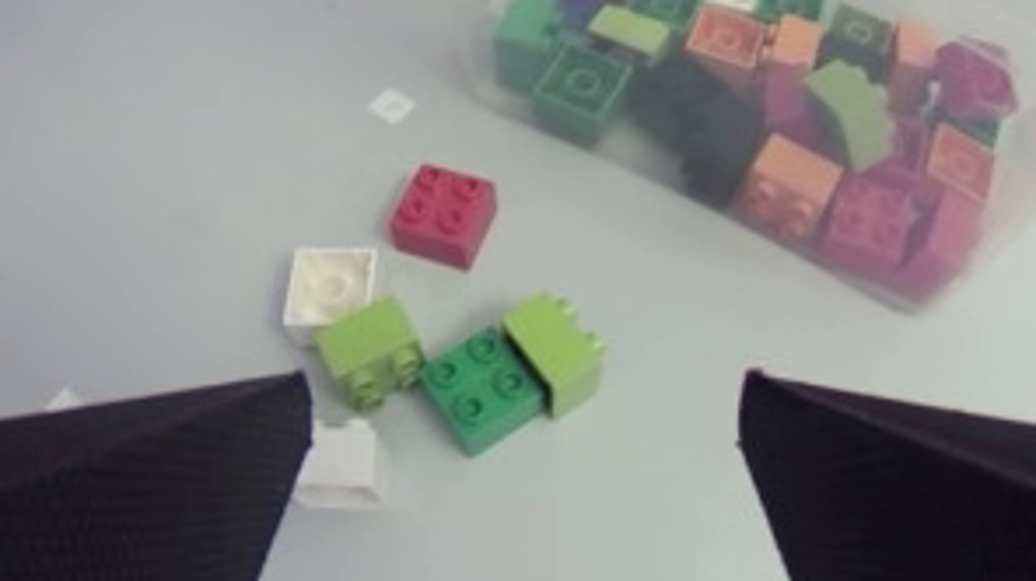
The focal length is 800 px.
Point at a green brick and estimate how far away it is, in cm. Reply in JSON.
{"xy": [484, 390], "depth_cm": 25.9}
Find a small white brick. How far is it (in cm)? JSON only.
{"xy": [337, 274], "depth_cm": 28.5}
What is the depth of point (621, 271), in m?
0.308
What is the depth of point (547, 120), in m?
0.341
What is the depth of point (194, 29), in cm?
40.1
